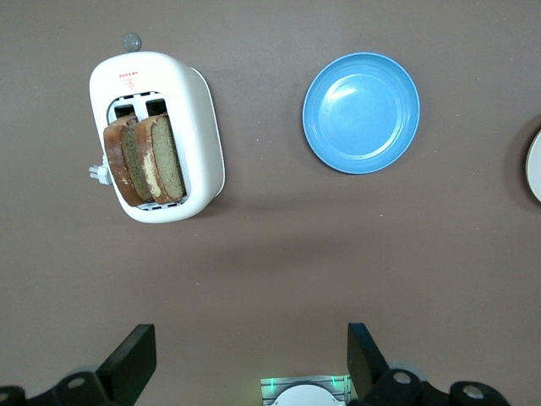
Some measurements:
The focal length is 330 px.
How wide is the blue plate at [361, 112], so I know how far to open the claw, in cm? roughly 19.6 cm
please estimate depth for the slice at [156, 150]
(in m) roughly 0.374 m
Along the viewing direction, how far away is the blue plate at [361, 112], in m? roughly 0.562 m
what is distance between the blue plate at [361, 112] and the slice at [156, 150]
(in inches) roughly 14.0 in
